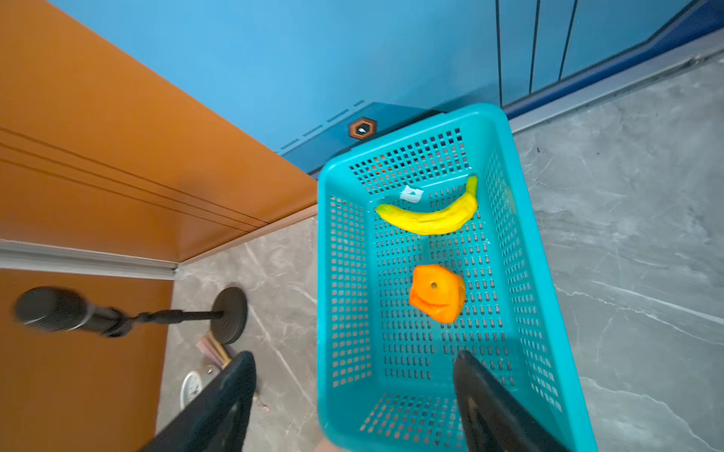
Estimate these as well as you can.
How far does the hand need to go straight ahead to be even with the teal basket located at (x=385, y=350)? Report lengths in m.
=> 0.200 m.
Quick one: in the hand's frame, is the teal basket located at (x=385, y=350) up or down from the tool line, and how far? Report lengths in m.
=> Down by 0.256 m.
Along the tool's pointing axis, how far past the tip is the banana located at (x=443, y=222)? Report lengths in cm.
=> 25.5 cm.
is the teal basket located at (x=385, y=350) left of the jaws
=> No.
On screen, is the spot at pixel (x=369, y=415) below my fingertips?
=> Yes.
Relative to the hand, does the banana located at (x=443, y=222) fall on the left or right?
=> Right.
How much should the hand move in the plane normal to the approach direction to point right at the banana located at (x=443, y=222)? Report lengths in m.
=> Right by 0.131 m; down by 0.077 m.
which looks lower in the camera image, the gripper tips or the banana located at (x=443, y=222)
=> The gripper tips.
